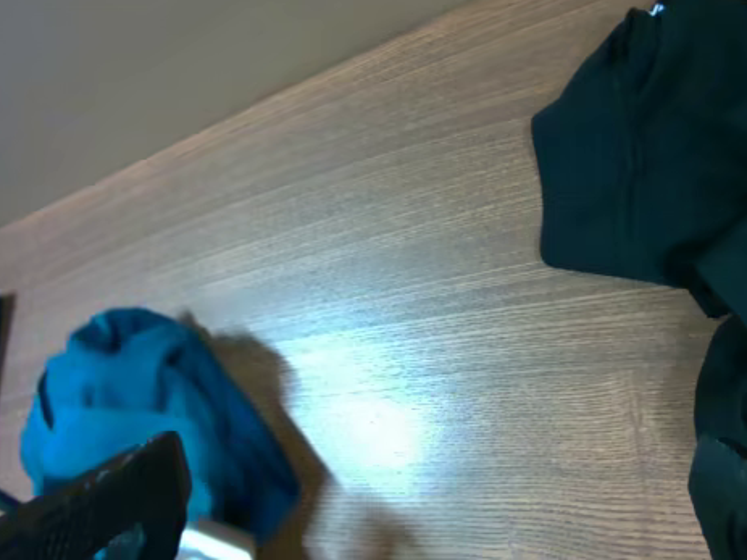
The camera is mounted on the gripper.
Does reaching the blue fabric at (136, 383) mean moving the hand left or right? It's left for the blue fabric at (136, 383).
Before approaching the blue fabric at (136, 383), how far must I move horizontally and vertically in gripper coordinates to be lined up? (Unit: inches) Move the gripper 8.2 in left and 5.5 in down.
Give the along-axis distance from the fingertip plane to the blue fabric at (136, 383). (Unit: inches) 8.1 in from the fingertips.
